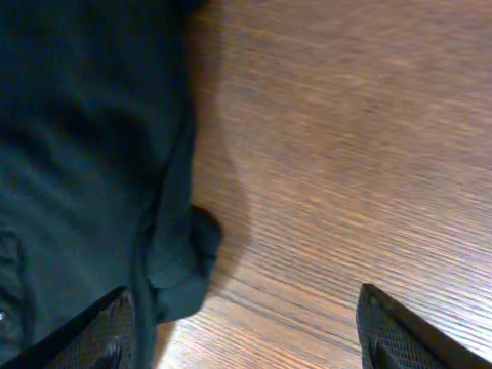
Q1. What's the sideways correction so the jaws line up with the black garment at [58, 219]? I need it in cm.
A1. Should be 9.1 centimeters to the left.

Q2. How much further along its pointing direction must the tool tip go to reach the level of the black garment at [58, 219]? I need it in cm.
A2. The black garment at [58, 219] is 6.7 centimeters ahead.

